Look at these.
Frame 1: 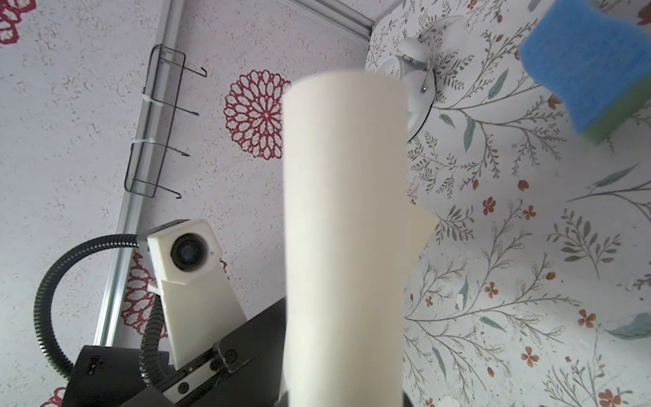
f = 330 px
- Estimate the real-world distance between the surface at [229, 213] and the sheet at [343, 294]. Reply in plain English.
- About 66.1 cm.
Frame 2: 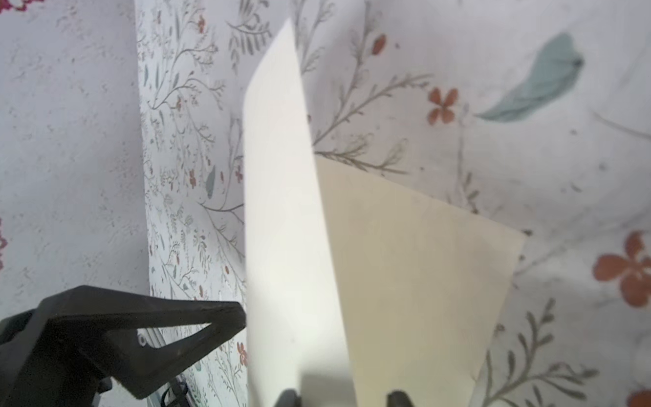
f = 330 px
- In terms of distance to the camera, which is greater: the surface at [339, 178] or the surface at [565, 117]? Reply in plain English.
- I'd go with the surface at [339, 178].
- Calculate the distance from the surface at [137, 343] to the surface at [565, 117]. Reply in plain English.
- 20.3 cm
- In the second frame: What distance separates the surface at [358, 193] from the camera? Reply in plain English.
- The depth is 14.3 cm.
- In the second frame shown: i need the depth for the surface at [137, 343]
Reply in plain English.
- 17.2 cm or so.
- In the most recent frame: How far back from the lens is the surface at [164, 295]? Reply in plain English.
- Depth: 47.0 cm.
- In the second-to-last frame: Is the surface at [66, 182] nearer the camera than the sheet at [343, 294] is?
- no
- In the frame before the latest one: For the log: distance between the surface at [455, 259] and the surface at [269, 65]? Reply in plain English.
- Somewhere around 54.1 cm.
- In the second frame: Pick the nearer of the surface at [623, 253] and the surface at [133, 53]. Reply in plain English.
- The surface at [623, 253] is closer.
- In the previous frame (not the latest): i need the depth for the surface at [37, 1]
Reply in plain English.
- That's 57.1 cm.
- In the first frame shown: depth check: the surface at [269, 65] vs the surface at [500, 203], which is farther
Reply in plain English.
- Probably the surface at [269, 65].
